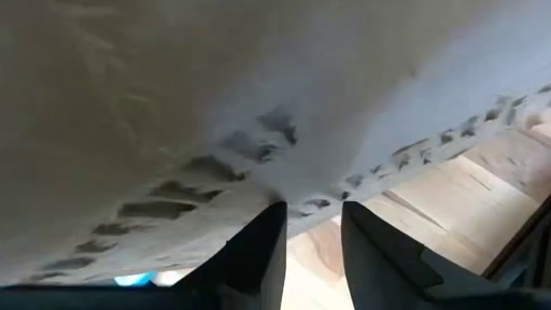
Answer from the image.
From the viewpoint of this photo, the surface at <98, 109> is 2.5 inches away.
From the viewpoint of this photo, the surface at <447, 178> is 9.1 inches away.
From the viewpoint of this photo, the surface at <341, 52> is 2.9 inches away.
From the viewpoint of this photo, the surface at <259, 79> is 2.8 inches away.
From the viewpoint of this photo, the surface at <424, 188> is 9.3 inches away.
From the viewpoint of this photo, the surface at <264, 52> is 2.6 inches away.
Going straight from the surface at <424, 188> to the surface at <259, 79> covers 7.8 inches.
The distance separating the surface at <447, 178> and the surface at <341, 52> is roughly 7.5 inches.
